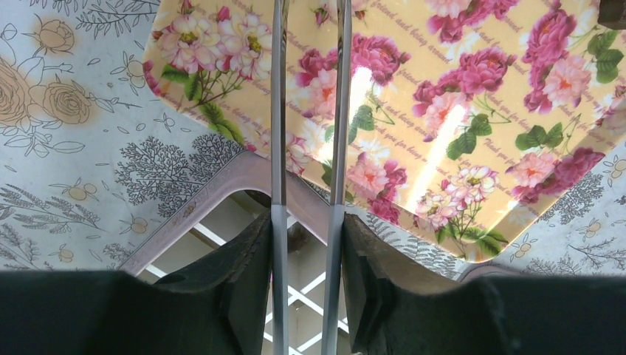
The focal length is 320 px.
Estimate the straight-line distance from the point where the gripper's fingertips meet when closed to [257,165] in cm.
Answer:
6.5

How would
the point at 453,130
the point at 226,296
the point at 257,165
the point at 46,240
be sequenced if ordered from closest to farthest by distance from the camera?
the point at 226,296 → the point at 257,165 → the point at 453,130 → the point at 46,240

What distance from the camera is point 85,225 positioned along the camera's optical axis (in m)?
0.24

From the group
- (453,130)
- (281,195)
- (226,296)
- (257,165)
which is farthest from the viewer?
(453,130)

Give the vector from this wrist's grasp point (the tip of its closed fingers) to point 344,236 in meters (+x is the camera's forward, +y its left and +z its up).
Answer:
(-0.024, -0.014, -0.003)

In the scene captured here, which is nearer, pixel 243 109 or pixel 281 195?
pixel 281 195

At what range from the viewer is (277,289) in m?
0.13

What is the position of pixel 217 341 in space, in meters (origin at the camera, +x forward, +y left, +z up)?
(0.061, 0.019, -0.031)

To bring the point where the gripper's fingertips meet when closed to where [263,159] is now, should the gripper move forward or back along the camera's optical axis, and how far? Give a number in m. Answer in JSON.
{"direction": "forward", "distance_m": 0.059}

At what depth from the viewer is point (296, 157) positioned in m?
0.22

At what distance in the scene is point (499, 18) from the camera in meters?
0.19

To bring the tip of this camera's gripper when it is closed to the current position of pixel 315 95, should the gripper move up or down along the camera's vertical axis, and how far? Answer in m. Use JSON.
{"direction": "up", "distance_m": 0.074}

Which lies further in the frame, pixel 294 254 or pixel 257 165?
pixel 294 254

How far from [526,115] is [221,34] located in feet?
0.69

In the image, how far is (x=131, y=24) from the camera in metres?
0.18

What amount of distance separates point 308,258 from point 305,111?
4.01 inches

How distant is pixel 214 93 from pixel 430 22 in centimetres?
14.0

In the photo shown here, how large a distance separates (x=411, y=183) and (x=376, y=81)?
0.269 ft

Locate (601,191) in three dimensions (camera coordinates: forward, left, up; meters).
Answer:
(0.261, -0.239, -0.009)

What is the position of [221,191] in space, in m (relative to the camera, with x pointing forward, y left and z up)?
(0.181, 0.053, -0.006)

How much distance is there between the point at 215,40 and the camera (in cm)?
18.7

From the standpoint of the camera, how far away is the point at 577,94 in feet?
0.71

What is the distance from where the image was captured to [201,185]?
0.766 ft

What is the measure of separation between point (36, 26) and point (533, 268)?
42.1 centimetres

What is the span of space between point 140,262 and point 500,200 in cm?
27.3

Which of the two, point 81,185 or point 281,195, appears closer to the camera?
point 281,195

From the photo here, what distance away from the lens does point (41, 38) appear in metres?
0.18
